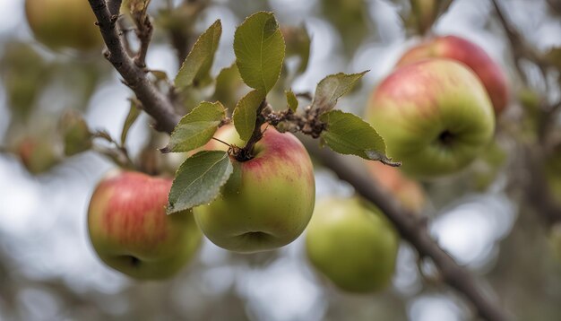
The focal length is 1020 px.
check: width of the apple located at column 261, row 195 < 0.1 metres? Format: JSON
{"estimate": true}

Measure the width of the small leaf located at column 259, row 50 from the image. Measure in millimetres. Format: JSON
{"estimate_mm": 28}

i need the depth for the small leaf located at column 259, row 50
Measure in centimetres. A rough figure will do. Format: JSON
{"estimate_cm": 56}

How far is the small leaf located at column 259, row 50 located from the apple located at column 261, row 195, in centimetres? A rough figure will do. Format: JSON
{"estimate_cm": 8}

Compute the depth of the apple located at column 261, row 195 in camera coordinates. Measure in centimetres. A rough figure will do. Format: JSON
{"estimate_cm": 56}

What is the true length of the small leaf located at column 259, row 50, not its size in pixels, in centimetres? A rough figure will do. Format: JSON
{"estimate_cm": 4}

